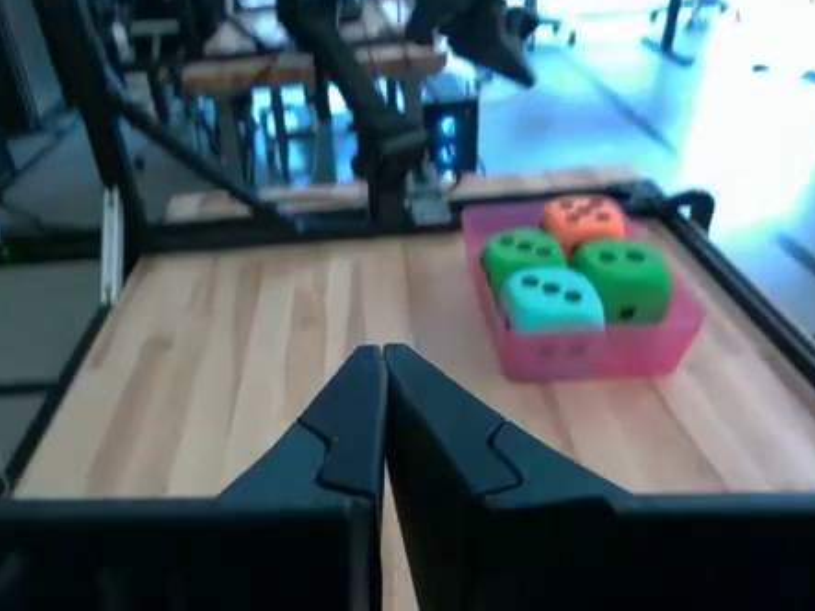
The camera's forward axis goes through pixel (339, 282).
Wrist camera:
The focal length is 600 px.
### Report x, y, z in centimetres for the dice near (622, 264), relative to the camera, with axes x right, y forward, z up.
28.4, 59.1, 1.2

